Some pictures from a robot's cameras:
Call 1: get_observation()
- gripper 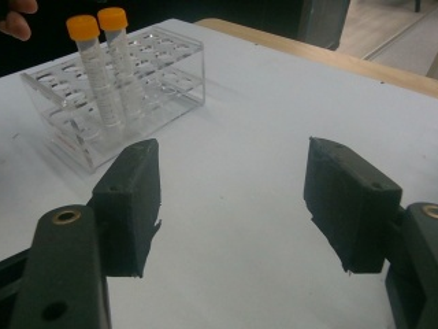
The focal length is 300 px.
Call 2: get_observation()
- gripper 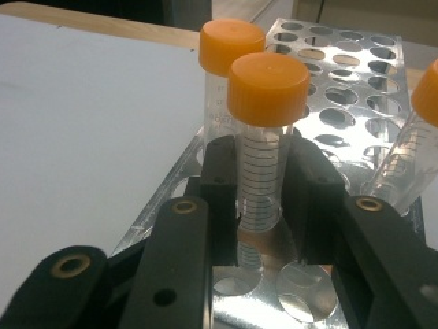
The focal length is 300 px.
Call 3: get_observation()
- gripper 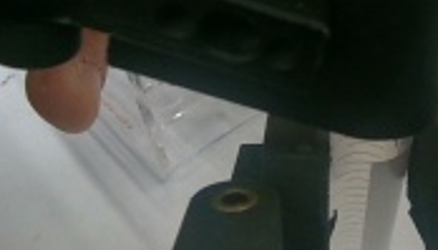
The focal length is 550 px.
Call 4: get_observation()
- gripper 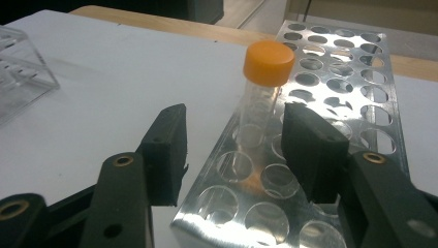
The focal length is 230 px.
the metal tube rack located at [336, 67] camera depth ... 18.2 cm.
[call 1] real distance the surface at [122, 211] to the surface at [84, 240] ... 1.3 cm.
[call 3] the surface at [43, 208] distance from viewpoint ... 24.9 cm.
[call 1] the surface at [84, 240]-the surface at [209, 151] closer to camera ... The surface at [84, 240].
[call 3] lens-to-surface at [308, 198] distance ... 7.5 cm.
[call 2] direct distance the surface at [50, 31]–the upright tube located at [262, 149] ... 44.7 cm.
